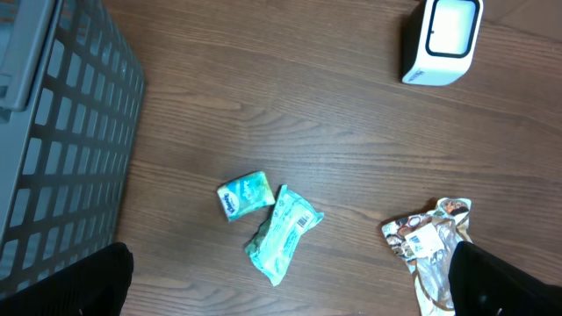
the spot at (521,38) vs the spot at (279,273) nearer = spot at (279,273)
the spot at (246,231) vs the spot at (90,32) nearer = spot at (90,32)
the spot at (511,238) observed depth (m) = 0.48
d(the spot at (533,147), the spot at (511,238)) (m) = 0.16
